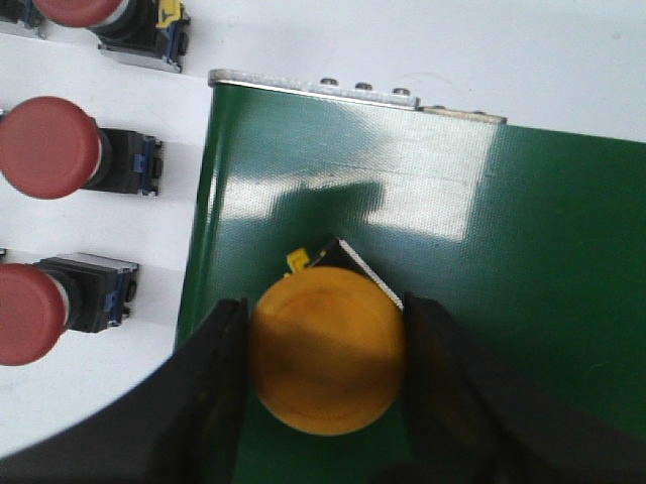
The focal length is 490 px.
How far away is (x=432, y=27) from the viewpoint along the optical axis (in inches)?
10.02

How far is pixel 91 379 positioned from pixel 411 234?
189 mm

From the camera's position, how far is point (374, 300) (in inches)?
4.61

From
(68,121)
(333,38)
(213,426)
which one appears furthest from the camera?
(333,38)

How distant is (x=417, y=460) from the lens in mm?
109

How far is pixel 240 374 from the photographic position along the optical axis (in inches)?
4.38

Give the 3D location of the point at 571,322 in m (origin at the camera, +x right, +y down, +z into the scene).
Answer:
(0.091, 0.038, 0.184)

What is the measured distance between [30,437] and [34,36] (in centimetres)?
20.9

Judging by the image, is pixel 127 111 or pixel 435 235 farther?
pixel 127 111

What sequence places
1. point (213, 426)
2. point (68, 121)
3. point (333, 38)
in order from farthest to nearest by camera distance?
point (333, 38) > point (68, 121) > point (213, 426)

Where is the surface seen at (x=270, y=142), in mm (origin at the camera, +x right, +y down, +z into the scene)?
(-20, -29, 186)

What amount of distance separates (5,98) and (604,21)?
0.310 meters

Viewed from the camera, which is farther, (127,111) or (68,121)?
(127,111)

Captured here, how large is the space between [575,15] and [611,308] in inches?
6.05

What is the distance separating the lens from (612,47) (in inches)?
9.90

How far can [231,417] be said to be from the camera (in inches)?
4.00

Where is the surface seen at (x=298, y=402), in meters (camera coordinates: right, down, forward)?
(-0.006, 0.042, 0.114)

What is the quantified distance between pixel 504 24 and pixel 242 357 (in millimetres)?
221

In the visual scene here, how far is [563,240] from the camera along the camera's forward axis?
0.183 meters

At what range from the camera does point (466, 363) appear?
0.292 feet

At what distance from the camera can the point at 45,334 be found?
18.5 centimetres

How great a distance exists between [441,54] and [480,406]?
21.3cm
